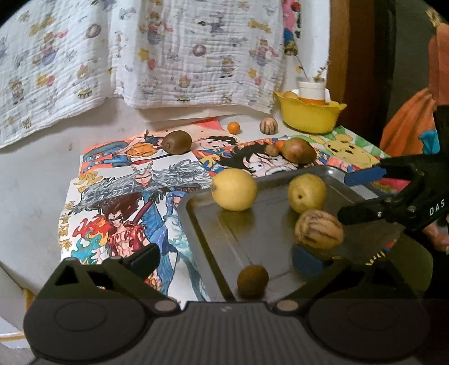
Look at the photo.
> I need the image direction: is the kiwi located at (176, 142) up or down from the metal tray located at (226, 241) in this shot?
up
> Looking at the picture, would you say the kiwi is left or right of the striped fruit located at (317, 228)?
left
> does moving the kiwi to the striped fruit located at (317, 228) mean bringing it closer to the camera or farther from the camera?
closer
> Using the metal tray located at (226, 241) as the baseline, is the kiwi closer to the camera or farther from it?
farther
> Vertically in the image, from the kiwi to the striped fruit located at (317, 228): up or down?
down
